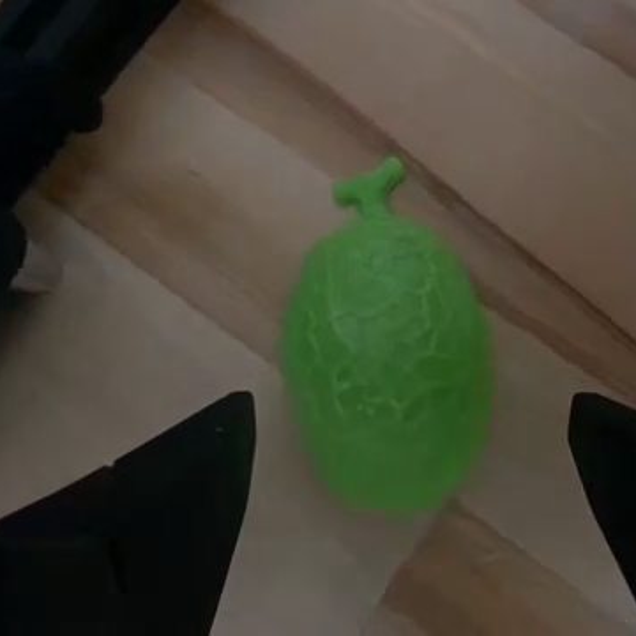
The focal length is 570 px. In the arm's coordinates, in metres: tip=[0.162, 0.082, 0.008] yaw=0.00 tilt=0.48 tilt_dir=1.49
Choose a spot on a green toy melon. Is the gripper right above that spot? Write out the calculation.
Green toy melon: pixel (386, 336)
Going straight down, the gripper lands at: (411, 423)
Gap right in the picture ≈ -0.005 m
Gap up in the picture ≈ 0.017 m
Picture right, in the arm's axes = (cos(yaw), sin(yaw)) = (cos(0.00), sin(0.00)) = (1.000, 0.000)
Picture up, in the arm's axes = (-sin(yaw), cos(yaw)) = (0.000, 1.000)
Move = gap right × picture right + gap up × picture up = -0.005 × (1.000, 0.000) + 0.017 × (0.000, 1.000) = (-0.005, 0.017) m
Goal = tip + move = (0.162, 0.082) + (-0.005, 0.017) = (0.157, 0.099) m
Length of the move = √((-0.005)² + 0.017²) = 0.018 m
Lined up (within 0.02 m)? 0.018 < 0.02, so yes
